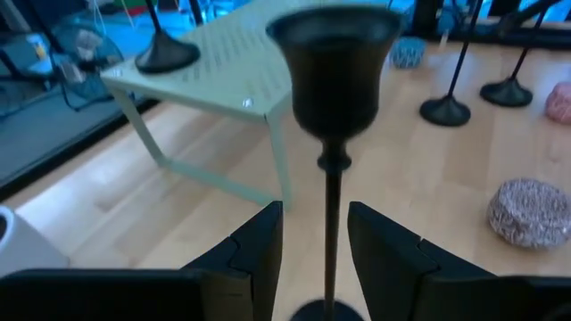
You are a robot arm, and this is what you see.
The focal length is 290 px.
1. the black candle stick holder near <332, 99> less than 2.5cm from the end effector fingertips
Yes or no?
no
